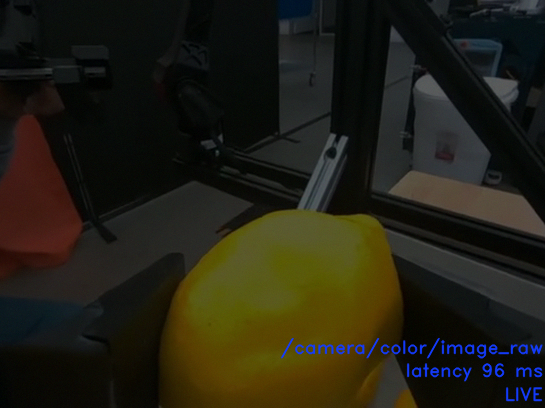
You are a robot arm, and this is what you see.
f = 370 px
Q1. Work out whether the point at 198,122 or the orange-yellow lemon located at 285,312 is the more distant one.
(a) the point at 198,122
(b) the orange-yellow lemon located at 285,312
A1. a

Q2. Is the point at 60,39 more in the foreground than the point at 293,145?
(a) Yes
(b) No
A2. a

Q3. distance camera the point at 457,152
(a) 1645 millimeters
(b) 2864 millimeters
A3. a

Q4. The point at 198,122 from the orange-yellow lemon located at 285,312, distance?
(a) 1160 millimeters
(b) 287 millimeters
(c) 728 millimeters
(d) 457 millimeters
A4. d

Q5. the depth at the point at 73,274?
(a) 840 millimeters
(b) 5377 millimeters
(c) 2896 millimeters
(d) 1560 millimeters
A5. d

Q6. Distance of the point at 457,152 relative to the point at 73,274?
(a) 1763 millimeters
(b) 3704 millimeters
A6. a

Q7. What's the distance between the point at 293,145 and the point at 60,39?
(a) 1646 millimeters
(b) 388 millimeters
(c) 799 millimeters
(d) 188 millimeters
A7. a

